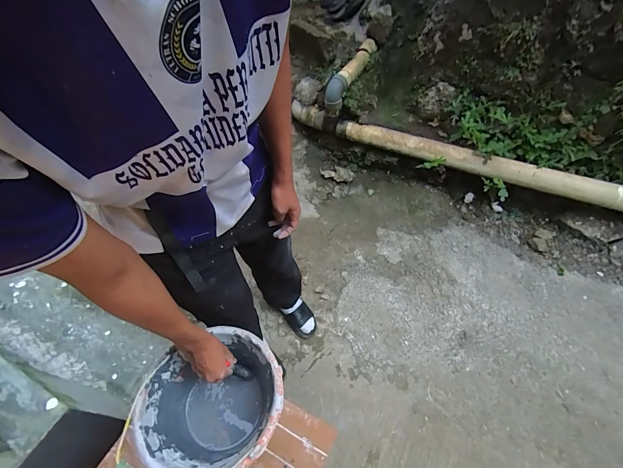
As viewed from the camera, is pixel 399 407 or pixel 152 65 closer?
pixel 152 65

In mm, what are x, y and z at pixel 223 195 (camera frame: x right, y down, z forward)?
(-153, -66, 534)

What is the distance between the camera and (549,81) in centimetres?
139.4

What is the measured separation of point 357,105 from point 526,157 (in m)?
0.89

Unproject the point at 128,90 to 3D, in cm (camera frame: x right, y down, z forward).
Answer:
(-13.9, -10.9, 23.4)

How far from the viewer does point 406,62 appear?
66.41 inches

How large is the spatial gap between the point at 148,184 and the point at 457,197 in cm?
176.1

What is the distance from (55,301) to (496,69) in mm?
2238

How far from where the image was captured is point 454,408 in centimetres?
119.8

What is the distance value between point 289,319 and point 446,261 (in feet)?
2.79

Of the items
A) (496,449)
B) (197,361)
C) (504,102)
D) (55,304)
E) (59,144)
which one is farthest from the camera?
(504,102)

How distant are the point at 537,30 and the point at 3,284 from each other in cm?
258.0

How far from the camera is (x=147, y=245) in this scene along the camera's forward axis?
51.9 centimetres

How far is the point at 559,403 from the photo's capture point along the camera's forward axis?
1237 mm

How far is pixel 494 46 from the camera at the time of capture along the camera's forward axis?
1.36 m

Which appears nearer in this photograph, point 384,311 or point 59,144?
point 59,144

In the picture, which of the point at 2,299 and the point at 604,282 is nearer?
the point at 2,299

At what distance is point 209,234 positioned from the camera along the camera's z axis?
0.57 m

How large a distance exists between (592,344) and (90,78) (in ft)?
6.28

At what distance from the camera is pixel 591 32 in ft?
3.93

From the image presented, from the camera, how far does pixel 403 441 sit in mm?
1136

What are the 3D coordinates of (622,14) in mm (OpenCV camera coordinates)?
(1140, -805, 1126)

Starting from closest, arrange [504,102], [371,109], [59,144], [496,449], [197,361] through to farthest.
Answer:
[59,144] → [197,361] → [496,449] → [504,102] → [371,109]
